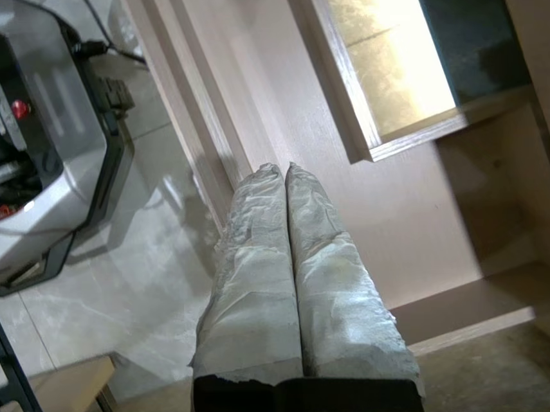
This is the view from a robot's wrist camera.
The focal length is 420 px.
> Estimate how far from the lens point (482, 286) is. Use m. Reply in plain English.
That's 0.666 m.
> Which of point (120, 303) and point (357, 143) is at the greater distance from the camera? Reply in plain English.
That would be point (120, 303).
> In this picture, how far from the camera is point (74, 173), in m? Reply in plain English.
Somewhere near 0.698 m.
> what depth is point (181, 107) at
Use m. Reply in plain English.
Its depth is about 0.471 m.
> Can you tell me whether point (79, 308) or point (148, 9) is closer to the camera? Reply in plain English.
It's point (148, 9).
